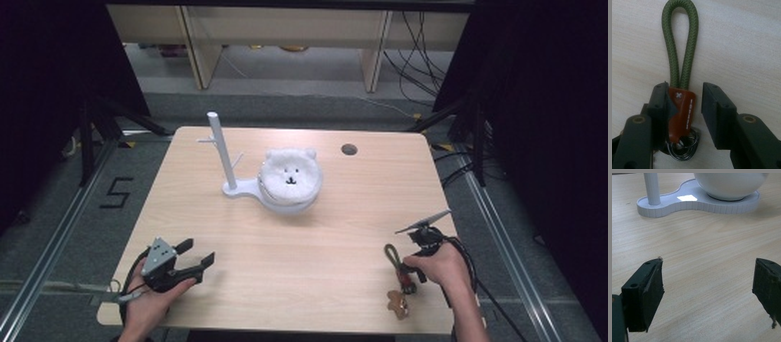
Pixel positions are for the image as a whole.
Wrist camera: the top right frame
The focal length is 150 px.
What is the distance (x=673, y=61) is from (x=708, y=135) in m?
0.069

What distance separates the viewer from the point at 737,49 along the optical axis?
0.417 ft

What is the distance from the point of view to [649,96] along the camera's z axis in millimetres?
132

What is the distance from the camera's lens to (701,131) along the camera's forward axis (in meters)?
0.134

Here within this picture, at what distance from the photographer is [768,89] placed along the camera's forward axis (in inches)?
5.13

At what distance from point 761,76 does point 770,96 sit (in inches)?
0.68

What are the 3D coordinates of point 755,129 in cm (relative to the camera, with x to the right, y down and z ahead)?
(2.3, 1.8, 6.7)

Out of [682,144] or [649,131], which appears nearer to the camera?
[649,131]

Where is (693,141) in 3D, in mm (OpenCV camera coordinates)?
(-2, 45, 122)

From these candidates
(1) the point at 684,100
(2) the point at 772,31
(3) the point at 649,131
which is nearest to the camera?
(3) the point at 649,131

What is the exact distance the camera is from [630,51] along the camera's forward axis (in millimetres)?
127

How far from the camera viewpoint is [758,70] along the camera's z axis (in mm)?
129

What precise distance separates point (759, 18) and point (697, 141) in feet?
0.346

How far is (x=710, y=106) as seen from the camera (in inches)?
3.40

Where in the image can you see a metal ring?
(682, 146)

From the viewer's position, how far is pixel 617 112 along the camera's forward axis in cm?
13.3

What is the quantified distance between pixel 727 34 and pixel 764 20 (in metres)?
0.028

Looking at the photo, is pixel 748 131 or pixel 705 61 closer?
pixel 748 131
